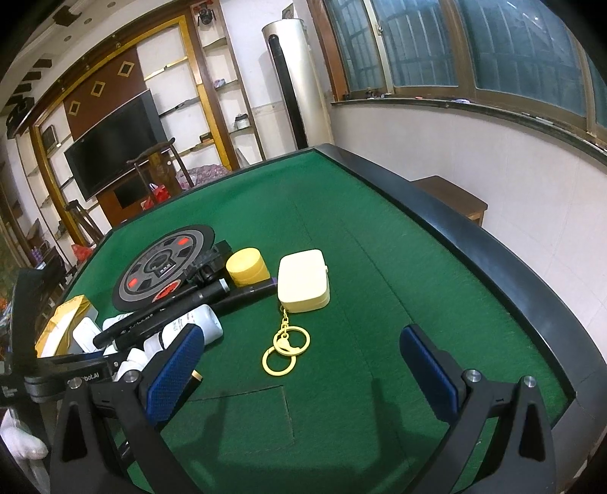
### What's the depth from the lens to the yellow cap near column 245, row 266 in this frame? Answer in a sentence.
Seen from the camera, the yellow cap near column 245, row 266 lies at a depth of 21.8 centimeters.

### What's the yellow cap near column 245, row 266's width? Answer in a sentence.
The breadth of the yellow cap near column 245, row 266 is about 3.6 centimeters.

